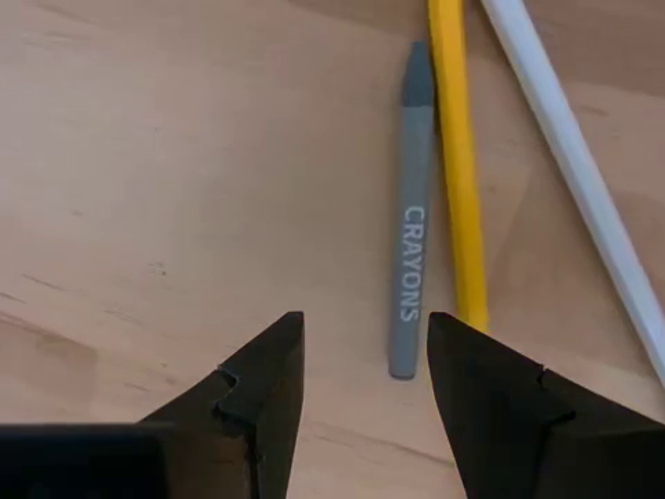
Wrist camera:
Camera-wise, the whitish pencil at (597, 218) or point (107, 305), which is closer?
the whitish pencil at (597, 218)
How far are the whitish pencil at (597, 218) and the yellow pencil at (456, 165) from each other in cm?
~3.8 centimeters
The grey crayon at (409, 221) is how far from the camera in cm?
~11.9 centimeters
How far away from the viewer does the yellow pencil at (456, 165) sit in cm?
~11.3 centimeters
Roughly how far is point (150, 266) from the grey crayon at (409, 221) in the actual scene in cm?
~7.6 centimeters
